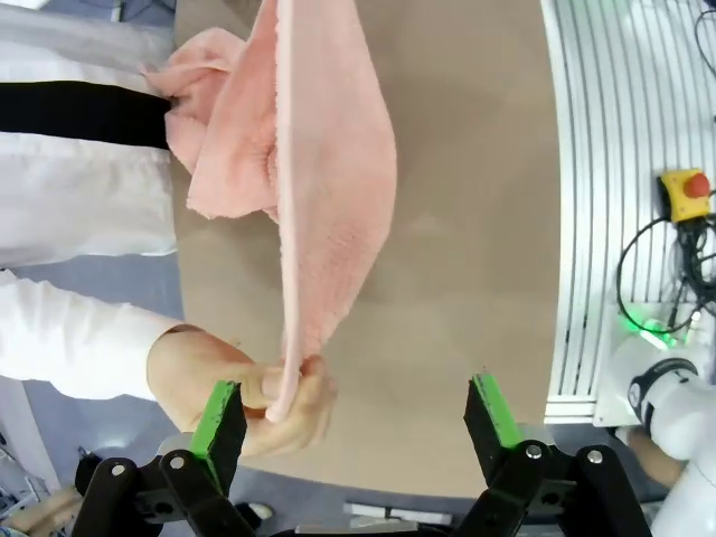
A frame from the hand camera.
Input: which one is more distant pixel (270, 509) or pixel (121, 189)
Output: pixel (270, 509)
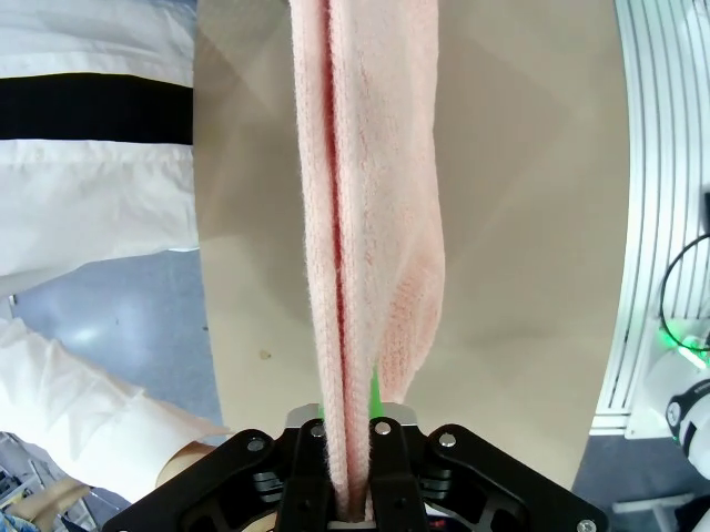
Input: which one is more distant pixel (482, 67) or pixel (699, 252)
Output: pixel (699, 252)
